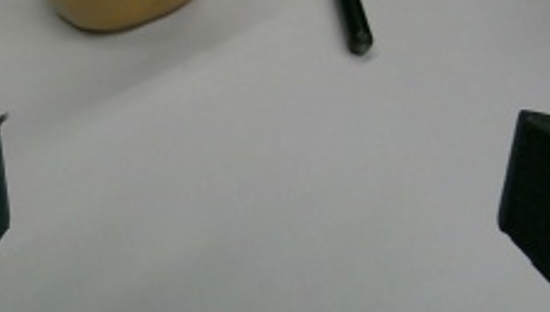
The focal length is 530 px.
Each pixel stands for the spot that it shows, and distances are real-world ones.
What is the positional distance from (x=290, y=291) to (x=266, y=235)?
0.069 feet

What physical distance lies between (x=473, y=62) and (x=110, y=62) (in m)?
0.174

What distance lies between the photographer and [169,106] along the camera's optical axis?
0.724ft

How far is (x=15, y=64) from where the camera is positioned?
0.733 feet

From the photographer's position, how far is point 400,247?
0.195 m

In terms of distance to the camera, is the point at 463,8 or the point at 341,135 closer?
the point at 341,135

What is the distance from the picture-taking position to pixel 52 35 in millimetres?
239

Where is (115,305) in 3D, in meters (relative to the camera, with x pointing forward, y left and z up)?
(0.165, 0.050, -0.047)

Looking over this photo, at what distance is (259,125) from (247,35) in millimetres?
59

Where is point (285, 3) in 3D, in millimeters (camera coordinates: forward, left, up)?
(278, -6, 81)

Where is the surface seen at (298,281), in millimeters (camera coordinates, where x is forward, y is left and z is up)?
(180, -7, -41)

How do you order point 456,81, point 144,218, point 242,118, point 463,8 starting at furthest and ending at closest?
point 463,8 > point 456,81 > point 242,118 > point 144,218

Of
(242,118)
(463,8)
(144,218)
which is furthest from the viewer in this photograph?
(463,8)

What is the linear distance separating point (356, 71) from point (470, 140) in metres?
0.057

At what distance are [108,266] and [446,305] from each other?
11.0cm

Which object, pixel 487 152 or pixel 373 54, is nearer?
pixel 487 152

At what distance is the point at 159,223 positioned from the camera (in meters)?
0.185

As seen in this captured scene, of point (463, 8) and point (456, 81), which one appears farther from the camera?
point (463, 8)

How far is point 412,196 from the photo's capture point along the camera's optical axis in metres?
0.210

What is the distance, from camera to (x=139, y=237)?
7.11 inches

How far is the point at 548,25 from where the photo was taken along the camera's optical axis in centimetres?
29.4

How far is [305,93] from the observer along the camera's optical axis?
23.7 centimetres

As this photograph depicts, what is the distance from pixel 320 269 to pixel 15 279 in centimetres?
9.9
